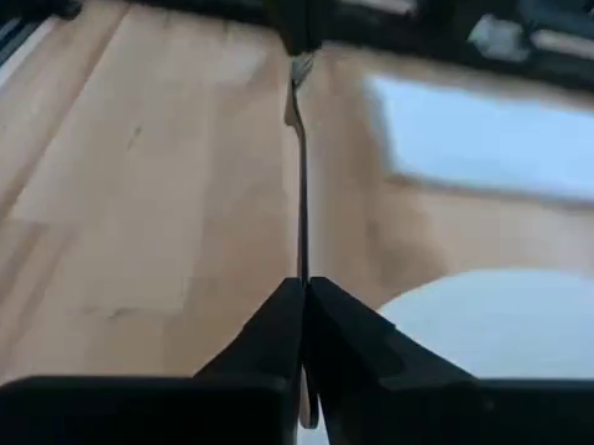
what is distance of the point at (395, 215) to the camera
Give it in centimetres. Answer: Roughly 24.0 centimetres
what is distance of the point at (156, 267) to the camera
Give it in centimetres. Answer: Roughly 17.2 centimetres
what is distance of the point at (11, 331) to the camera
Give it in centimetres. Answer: Roughly 13.7 centimetres
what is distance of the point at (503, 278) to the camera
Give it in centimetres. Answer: Roughly 22.5 centimetres
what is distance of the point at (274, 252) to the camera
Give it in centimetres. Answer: Roughly 19.6 centimetres
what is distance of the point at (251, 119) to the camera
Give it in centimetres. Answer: Roughly 27.1 centimetres
